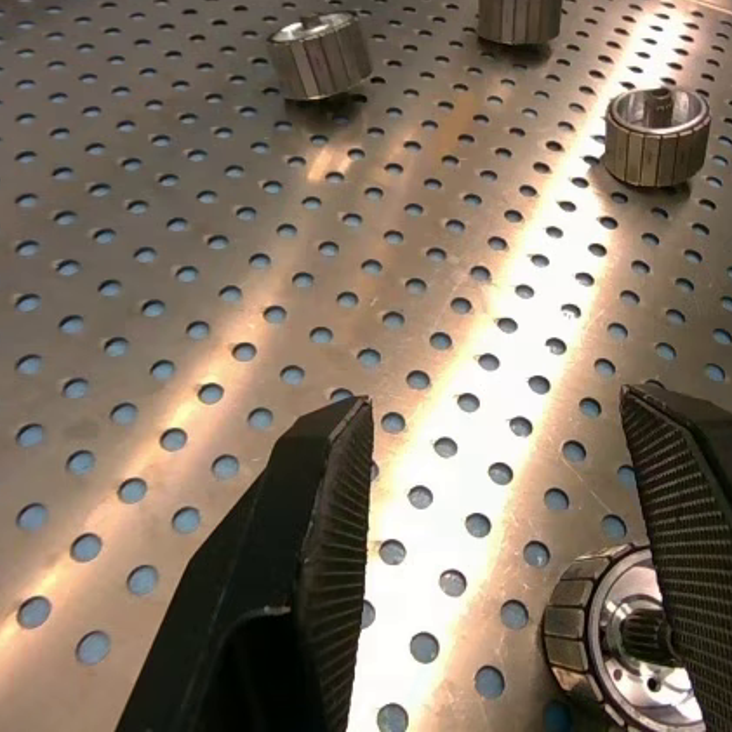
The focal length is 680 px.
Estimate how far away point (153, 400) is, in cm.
18.1
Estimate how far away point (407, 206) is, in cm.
24.0
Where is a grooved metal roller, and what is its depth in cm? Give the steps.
Pixel: (658, 127)
Edges: (605, 135), (707, 139)
Size in the image = √((707 − 605)² + (139 − 135)²) = 102 px
True size ≈ 3.7 cm
Depth = focal length × true size / size in the image = 680 × 3.7 / 102 = 24.7 cm
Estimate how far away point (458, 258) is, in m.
0.225
